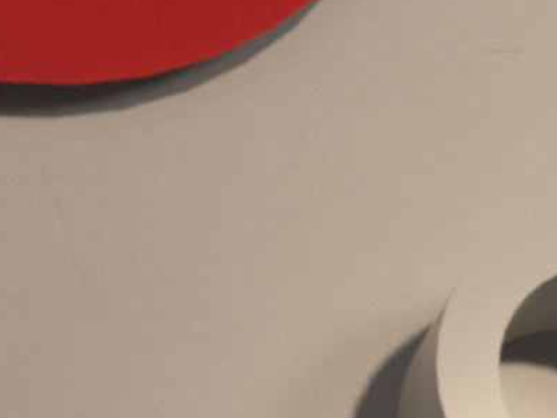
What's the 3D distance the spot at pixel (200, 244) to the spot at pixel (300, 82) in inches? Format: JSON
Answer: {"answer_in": 2.8}
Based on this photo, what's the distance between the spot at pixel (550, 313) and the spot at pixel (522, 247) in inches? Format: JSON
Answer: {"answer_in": 1.5}
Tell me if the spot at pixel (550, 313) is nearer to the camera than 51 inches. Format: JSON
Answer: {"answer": true}
